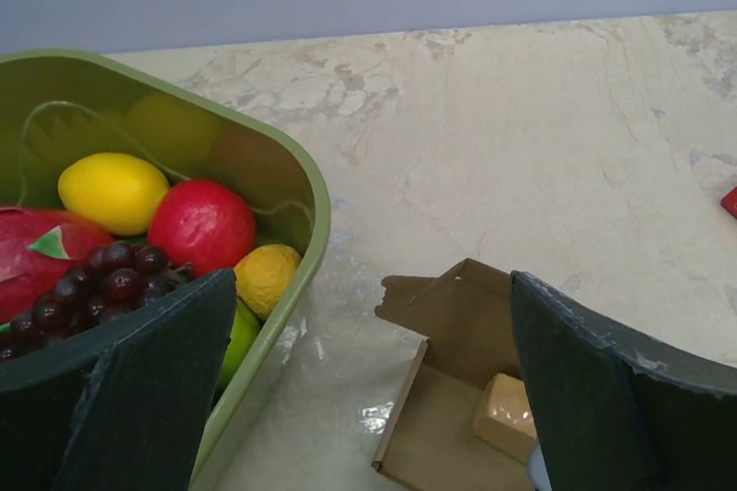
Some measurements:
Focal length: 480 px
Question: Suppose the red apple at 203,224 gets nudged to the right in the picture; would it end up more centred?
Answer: yes

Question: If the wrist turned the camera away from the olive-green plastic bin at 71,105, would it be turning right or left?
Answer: right

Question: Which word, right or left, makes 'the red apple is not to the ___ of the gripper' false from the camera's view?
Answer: left

